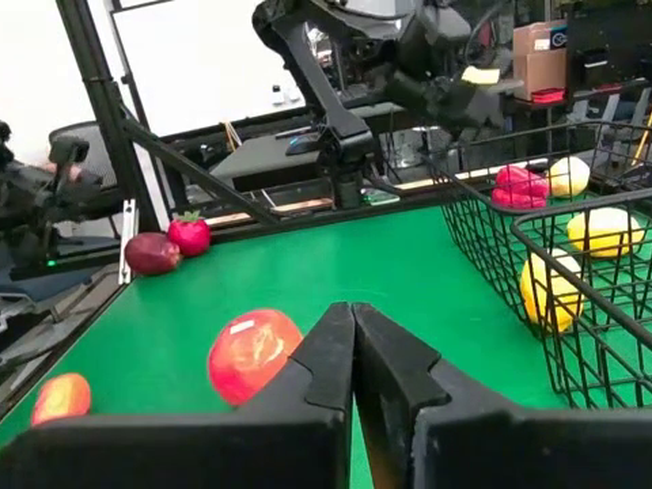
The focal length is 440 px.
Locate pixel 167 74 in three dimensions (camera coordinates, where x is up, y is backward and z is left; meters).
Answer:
(1.253, -3.198, 1.165)

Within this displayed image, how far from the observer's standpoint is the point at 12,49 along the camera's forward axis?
2244 mm

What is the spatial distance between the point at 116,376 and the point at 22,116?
2562 millimetres

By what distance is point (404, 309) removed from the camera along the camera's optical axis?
463 mm

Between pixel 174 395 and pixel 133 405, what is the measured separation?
0.122 feet

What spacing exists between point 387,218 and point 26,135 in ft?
8.193

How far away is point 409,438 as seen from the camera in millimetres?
64

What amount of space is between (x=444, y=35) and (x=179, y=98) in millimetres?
3126

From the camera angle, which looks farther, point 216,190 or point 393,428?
point 216,190

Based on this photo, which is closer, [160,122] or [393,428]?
[393,428]

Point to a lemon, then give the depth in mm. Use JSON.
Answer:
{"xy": [568, 173], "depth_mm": 637}

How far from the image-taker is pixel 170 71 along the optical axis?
3195 mm

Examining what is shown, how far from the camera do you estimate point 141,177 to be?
69.8cm

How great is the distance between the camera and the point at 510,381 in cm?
33.5

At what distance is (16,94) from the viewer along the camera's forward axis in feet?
7.589

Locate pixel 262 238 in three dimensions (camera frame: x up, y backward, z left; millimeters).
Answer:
(11, -771, 111)

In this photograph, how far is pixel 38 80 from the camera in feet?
7.671

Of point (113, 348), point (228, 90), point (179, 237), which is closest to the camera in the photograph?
point (113, 348)
